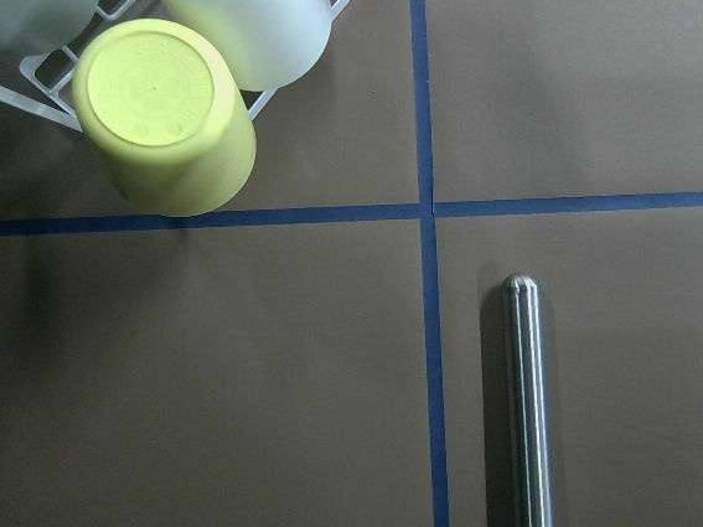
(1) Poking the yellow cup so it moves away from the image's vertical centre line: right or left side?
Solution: right
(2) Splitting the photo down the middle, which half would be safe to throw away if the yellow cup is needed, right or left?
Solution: right
